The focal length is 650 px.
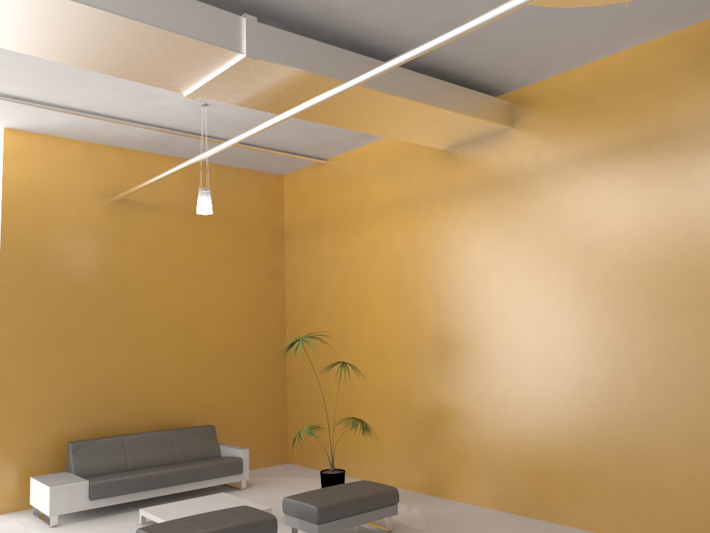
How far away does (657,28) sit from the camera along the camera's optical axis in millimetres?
5679

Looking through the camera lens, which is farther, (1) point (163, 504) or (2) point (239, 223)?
(2) point (239, 223)

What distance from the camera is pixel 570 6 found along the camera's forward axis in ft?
14.7

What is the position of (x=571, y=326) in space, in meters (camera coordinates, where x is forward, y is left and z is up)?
(6.38, -2.13, -0.59)

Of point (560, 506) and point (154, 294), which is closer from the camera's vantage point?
point (560, 506)

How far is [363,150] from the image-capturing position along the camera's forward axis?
8.91 metres

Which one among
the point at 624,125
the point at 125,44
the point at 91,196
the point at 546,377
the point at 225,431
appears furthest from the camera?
the point at 225,431

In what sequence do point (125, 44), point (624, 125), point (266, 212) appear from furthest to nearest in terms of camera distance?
point (266, 212)
point (624, 125)
point (125, 44)

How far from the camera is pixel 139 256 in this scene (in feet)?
28.5

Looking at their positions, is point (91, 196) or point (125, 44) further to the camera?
point (91, 196)

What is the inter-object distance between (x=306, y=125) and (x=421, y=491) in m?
4.66

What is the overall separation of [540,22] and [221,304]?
5.87 meters

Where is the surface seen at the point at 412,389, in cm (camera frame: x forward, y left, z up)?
(797, -71, -151)

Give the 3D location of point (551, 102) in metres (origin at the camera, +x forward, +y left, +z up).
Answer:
(6.68, -2.02, 1.69)

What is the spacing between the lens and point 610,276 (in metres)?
6.10

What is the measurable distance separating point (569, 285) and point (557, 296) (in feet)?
0.59

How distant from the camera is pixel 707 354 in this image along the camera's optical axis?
17.8 feet

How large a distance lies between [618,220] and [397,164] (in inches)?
123

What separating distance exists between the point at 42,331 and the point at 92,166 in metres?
2.20

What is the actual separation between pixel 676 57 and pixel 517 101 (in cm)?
166

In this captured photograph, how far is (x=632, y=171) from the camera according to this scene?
5987 mm

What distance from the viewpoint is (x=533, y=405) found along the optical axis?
262 inches

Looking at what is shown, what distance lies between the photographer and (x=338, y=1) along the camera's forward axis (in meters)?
5.07
